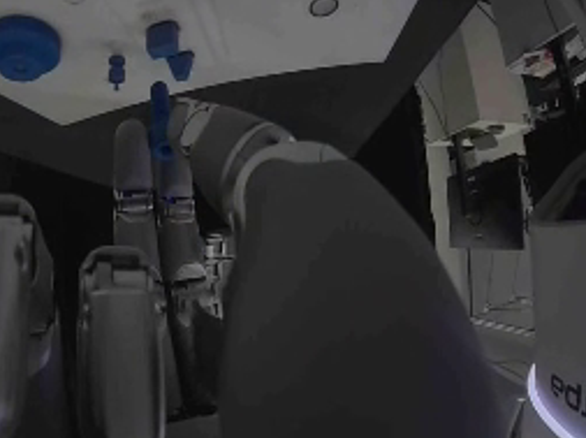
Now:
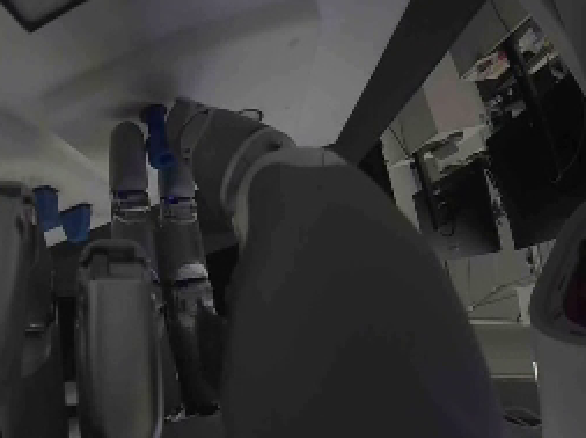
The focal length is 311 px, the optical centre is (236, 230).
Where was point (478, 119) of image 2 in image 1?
[521, 117]
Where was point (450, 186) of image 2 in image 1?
[484, 175]
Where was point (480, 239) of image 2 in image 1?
[506, 235]
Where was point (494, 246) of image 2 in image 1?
[519, 246]
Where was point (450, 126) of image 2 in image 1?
[492, 116]
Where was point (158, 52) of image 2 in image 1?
out of view
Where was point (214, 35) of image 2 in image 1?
out of view
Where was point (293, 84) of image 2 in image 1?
out of view
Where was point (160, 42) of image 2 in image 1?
out of view
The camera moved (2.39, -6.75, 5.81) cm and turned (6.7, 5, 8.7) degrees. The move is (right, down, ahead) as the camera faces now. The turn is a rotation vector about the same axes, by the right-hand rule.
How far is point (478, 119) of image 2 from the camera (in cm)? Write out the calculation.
In image 1: (521, 117)
Lens distortion: too large to triangulate
Depth ≈ 134.2 cm
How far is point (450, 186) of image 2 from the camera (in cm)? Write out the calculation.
In image 1: (484, 175)
Lens distortion: too large to triangulate
Depth ≈ 139.0 cm
